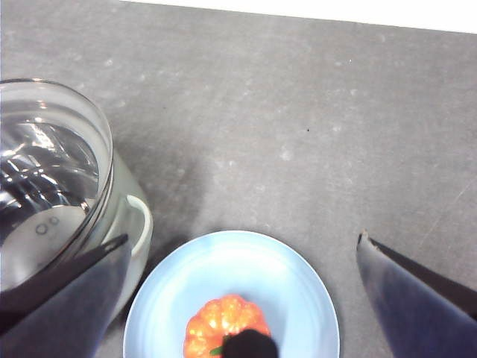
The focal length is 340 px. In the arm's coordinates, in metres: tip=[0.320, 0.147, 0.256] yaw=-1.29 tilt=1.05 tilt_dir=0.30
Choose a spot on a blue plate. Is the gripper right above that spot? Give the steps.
Blue plate: at (250, 265)
Where the gripper would land: (247, 348)
Error right in the picture: about 0.004 m
Error up in the picture: about 0.089 m
Picture right, in the arm's axes = (cos(yaw), sin(yaw)) = (cos(-1.29), sin(-1.29)) = (0.277, -0.961)
Picture up, in the arm's axes = (-sin(yaw), cos(yaw)) = (0.961, 0.277)
Move = error right * picture right + error up * picture up = 0.004 * (0.277, -0.961) + 0.089 * (0.961, 0.277) = (0.087, 0.021) m
Goal = tip + move = (0.320, 0.147) + (0.087, 0.021) = (0.407, 0.168) m
Length of the move = sqrt(0.087^2 + 0.021^2) = 0.089 m
Lined up (within 0.02 m)? 0.089 >= 0.02, so no
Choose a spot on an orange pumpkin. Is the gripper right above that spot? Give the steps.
Orange pumpkin: at (226, 316)
Where the gripper would land: (247, 348)
Error right in the picture: about -0.018 m
Error up in the picture: about 0.024 m
Picture right, in the arm's axes = (cos(yaw), sin(yaw)) = (cos(-1.29), sin(-1.29)) = (0.277, -0.961)
Picture up, in the arm's axes = (-sin(yaw), cos(yaw)) = (0.961, 0.277)
Move = error right * picture right + error up * picture up = -0.018 * (0.277, -0.961) + 0.024 * (0.961, 0.277) = (0.018, 0.024) m
Goal = tip + move = (0.320, 0.147) + (0.018, 0.024) = (0.338, 0.171) m
Length of the move = sqrt(0.018^2 + 0.024^2) = 0.030 m
Lined up (within 0.02 m)? 0.030 >= 0.02, so no
